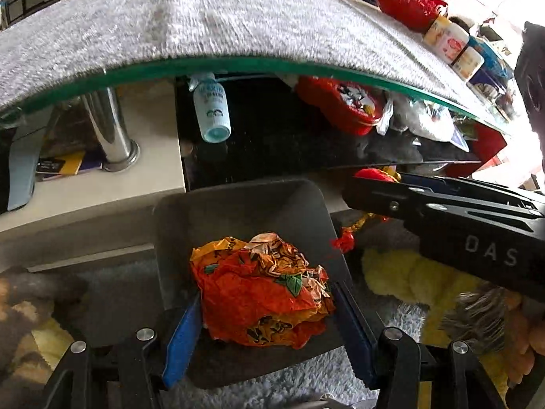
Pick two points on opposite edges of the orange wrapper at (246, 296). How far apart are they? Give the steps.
Actual size ~ 6.0 cm
Endpoints: (202, 306), (327, 279)
Size in pixels = sqrt((327 - 202)**2 + (306 - 279)**2) = 128 px
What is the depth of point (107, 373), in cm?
5.2
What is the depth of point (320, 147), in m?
0.348
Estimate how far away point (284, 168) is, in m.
0.314
